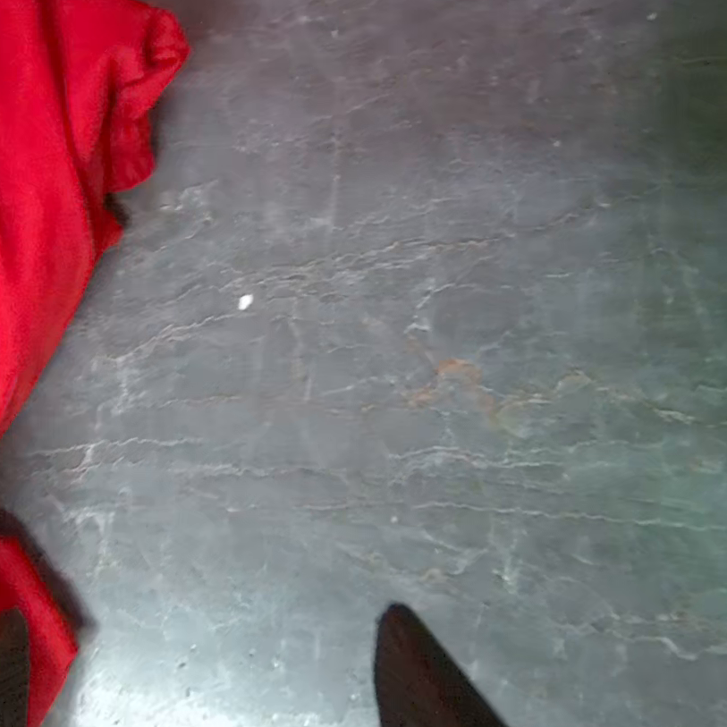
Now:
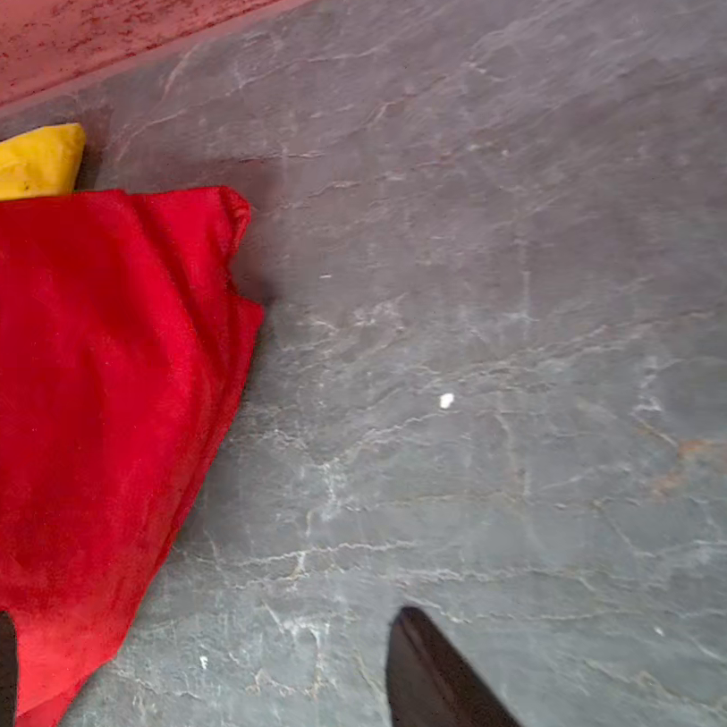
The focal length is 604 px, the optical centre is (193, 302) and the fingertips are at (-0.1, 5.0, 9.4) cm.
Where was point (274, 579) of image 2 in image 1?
[61, 471]
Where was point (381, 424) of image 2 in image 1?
[179, 320]
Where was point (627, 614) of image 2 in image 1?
[371, 506]
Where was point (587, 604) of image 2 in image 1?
[343, 496]
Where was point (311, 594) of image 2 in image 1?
[97, 485]
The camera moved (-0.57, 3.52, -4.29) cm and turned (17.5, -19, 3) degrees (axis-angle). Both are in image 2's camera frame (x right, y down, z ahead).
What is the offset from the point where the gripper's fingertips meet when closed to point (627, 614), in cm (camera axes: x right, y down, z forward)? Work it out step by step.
Same point in image 1: (371, 506)
Lens distortion: small
With the camera's turn undone = (371, 506) rotated by (-17.5, 19, -3) degrees = (713, 798)
Shift in y = 798 − 614 = 184 px
Pixels from centre = 798 − 302 = 496 px
Depth = (focal length × move down − pixels from centre × move ahead) ÷ shift = (604 × 3.52 − 496 × (-4.29)) ÷ 184 = (2126.08 − (-2127.84)) ÷ 184 = 4253.92 ÷ 184 = 23.1 cm
Right of the camera ≈ 16.6 cm
Down from the camera ≈ 11.3 cm
From the fingertips = (right, down, depth) − fingertips = (16.6, 11.3, 23.1) − (-0.1, 5.0, 9.4) = (16.7, 6.3, 13.7) cm
Between the fingers? no
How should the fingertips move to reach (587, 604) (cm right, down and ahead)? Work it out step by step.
Same point in image 1: (343, 496)
Lens distortion: small
With the camera's turn undone = (343, 496) rotated by (-17.5, 19, -3) degrees = (662, 775)
Shift in y = 775 − 604 = 171 px
Pixels from centre = 775 − 302 = 473 px
Depth = (focal length × move down − pixels from centre × move ahead) ÷ shift = (604 × 3.52 − 473 × (-4.29)) ÷ 171 = (2126.08 − (-2029.17)) ÷ 171 = 4155.25 ÷ 171 = 24.3 cm
Right of the camera ≈ 15.9 cm
Down from the camera ≈ 11.4 cm
From the fingertips = (right, down, depth) − fingertips = (15.9, 11.4, 24.3) − (-0.1, 5.0, 9.4) = (16.0, 6.4, 14.9) cm
Between the fingers? no
